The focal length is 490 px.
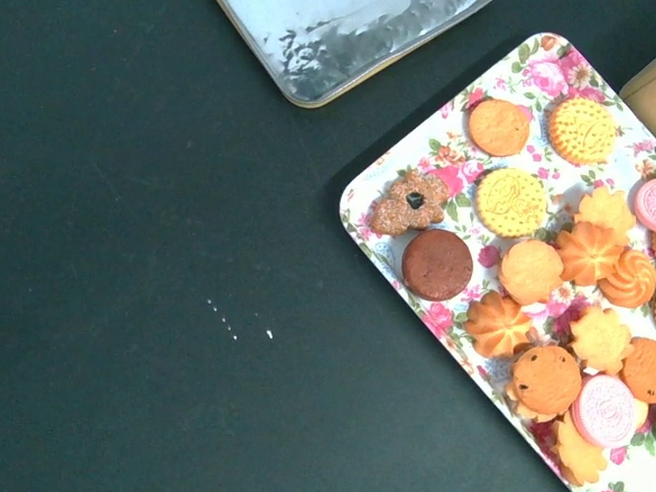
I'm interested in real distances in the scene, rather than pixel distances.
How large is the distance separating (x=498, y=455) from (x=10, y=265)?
31.5 centimetres

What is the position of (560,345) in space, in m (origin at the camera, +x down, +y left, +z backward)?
(0.065, -0.152, -0.307)

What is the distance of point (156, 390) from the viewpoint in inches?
11.37

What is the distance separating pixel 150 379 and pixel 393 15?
28.5 cm

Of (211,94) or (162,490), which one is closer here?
(162,490)

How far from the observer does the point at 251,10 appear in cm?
33.1

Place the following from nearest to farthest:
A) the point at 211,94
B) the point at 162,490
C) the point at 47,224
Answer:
the point at 162,490, the point at 47,224, the point at 211,94

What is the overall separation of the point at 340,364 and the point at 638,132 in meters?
0.263

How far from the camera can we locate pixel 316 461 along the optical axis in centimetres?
28.8

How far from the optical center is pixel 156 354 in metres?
0.292

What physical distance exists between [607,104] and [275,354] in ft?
0.933

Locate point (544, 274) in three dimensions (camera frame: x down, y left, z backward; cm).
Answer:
(1.8, -13.6, -29.8)

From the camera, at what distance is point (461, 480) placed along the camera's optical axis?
29.2 centimetres

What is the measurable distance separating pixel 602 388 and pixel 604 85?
20.6 cm

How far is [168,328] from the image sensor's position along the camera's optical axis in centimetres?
29.5

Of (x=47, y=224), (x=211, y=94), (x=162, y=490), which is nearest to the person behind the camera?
(x=162, y=490)

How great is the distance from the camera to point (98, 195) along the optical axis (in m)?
0.305

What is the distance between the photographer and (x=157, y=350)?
293 mm

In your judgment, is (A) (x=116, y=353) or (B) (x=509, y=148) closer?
(A) (x=116, y=353)

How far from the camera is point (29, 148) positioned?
0.307m

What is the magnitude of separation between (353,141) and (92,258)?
0.578 feet

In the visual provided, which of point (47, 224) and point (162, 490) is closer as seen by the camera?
point (162, 490)

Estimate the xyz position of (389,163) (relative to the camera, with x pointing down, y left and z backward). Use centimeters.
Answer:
(-5.4, -4.0, -31.6)
